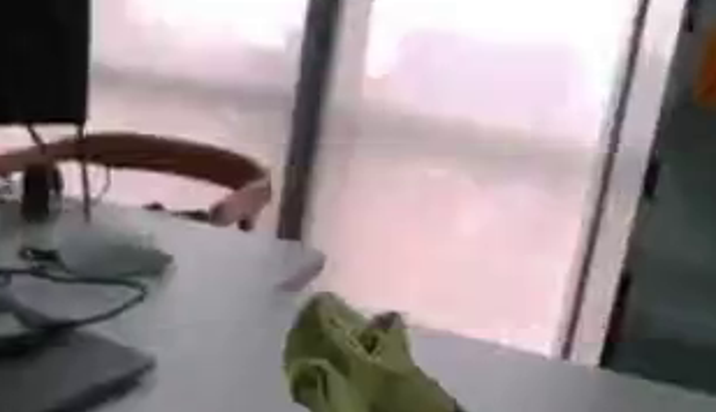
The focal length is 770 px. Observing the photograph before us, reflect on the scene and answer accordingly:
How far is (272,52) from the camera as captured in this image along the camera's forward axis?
6.201ft

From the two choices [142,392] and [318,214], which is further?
[318,214]

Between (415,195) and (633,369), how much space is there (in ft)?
2.009

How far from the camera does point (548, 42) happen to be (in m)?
1.686

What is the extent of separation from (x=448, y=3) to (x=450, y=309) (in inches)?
27.50

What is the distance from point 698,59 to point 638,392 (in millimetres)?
670

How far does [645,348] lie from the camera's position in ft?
4.861

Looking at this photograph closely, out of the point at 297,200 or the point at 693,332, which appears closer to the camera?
the point at 693,332

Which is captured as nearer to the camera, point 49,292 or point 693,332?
point 49,292

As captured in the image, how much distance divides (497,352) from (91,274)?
1.170 feet

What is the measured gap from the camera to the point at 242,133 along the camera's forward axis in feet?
6.344

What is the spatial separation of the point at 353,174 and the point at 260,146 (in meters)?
0.254

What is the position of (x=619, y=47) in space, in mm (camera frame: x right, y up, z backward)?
(539, 326, -1636)

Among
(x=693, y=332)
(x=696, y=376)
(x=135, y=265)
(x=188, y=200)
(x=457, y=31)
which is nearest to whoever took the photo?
(x=135, y=265)

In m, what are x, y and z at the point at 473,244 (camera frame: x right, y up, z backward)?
(0.264, -0.090, -1.784)

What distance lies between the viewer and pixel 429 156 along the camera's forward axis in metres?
1.794

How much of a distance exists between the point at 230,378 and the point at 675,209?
46.85 inches

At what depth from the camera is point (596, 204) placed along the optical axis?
5.190 ft

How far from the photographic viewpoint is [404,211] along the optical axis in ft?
5.987

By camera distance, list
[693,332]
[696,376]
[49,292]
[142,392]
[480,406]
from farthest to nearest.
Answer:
[696,376] → [693,332] → [49,292] → [480,406] → [142,392]

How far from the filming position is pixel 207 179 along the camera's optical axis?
72.86 inches

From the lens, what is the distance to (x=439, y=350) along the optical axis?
625 mm

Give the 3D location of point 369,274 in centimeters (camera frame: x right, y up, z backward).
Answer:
(2.5, -16.8, -186.7)
